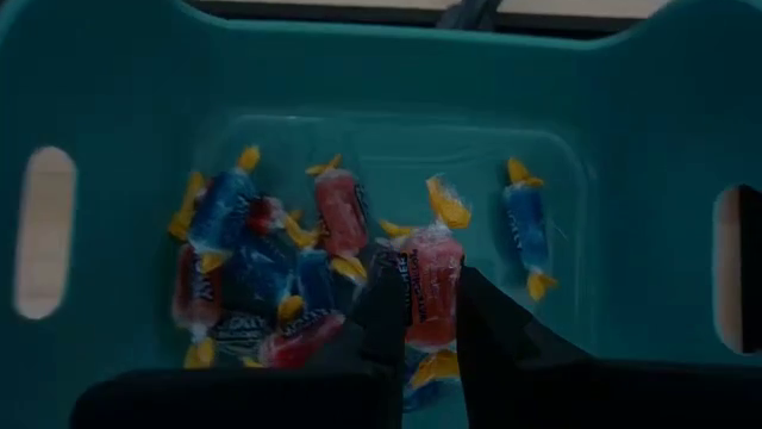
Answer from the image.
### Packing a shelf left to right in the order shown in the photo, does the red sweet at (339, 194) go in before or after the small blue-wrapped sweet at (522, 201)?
Before.

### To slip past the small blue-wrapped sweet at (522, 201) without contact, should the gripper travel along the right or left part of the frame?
Left.

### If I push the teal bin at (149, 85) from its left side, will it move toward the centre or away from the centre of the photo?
Toward the centre.

